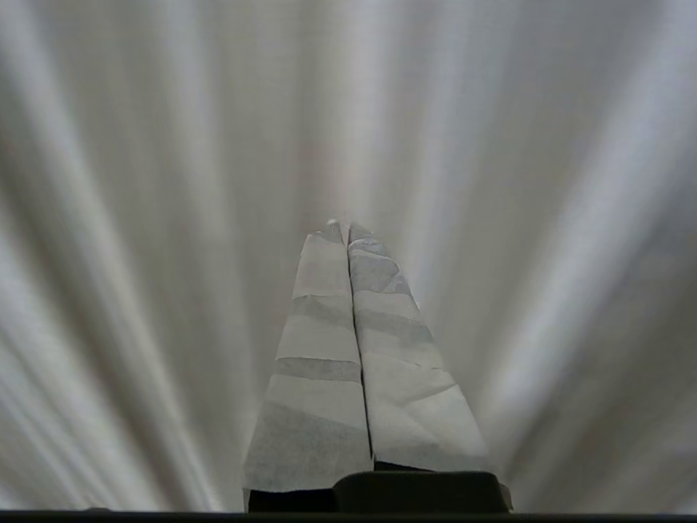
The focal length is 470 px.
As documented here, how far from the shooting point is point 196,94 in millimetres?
347

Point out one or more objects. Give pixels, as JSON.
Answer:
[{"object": "curtains", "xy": [57, 240]}]

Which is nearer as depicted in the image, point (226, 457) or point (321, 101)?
point (321, 101)

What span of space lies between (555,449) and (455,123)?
1.586ft

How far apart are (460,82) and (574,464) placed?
0.54m

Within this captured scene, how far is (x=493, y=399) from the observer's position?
0.57m

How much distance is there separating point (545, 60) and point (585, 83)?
1.31 inches

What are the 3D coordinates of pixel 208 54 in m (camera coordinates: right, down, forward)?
(-0.101, -0.148, 0.329)

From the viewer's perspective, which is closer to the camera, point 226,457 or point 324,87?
point 324,87

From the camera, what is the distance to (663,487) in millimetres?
616

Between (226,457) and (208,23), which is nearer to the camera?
(208,23)

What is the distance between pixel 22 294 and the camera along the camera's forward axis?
1.395 ft

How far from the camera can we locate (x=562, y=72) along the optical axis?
34.0 centimetres

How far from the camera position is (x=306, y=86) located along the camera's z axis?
1.143 feet

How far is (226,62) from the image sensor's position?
0.33 meters

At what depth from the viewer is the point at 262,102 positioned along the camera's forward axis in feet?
1.16

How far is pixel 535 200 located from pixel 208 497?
2.449ft

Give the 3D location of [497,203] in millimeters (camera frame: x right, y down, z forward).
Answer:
(123, -49, 408)
